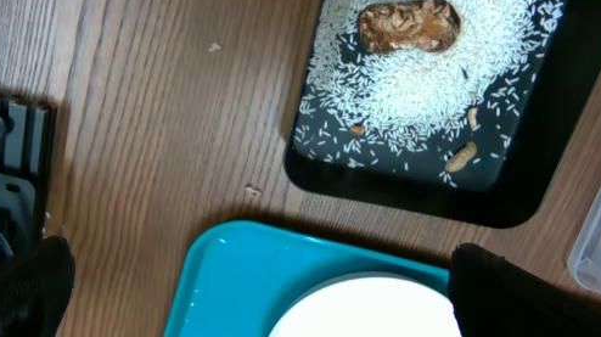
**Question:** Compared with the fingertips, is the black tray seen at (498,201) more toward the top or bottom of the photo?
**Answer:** Top

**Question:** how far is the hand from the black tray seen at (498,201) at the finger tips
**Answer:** Around 28.3 cm

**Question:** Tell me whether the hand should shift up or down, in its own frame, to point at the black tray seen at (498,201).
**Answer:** Down

